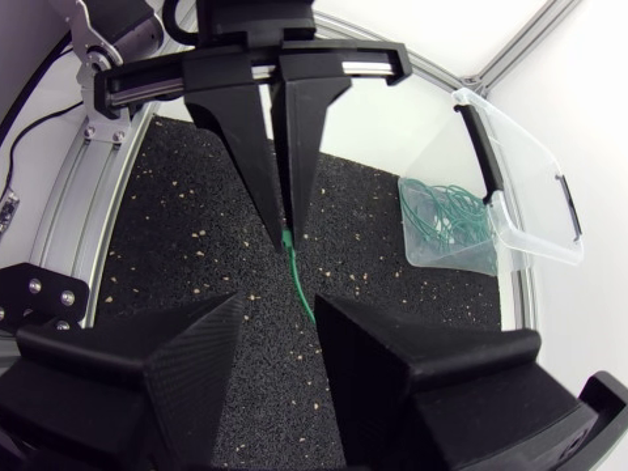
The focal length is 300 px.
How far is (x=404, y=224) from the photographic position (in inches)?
15.96

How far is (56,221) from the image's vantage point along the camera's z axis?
0.212m

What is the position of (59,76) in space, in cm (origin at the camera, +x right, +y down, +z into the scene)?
(-38.4, -24.3, 27.9)

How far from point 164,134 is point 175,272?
0.173m

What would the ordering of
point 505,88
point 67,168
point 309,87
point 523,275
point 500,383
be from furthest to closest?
1. point 505,88
2. point 523,275
3. point 67,168
4. point 309,87
5. point 500,383

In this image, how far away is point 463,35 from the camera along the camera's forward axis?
0.532 metres

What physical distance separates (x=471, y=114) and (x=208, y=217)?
0.992 ft

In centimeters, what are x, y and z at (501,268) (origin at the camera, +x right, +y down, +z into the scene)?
(30.7, 5.7, 41.3)

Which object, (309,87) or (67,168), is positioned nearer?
(309,87)

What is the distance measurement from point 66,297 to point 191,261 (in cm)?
13.4

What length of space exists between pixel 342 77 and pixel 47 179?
0.351 m

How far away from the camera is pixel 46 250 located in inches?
7.88

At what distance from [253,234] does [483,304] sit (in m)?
0.387

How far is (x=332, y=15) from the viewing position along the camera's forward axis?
524mm

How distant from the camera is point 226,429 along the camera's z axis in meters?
0.239

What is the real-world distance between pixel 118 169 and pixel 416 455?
327 millimetres

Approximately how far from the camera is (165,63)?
10.2 centimetres

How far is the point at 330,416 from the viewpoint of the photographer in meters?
0.283

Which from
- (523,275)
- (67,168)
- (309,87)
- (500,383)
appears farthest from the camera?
(523,275)

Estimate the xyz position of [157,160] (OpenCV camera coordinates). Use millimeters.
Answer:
(-179, -86, 301)

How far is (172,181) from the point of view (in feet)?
0.985

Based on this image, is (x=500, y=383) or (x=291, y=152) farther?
(x=291, y=152)
